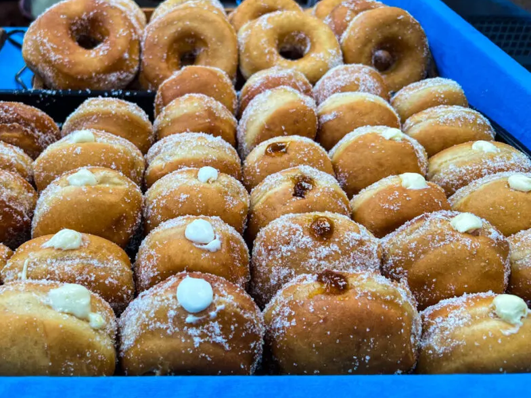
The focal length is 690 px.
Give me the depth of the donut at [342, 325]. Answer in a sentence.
The distance between the lens and the donut at [342, 325] is 39.5cm.
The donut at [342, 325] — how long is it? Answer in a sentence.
The true length of the donut at [342, 325], not its pixel size, is 8.9cm.
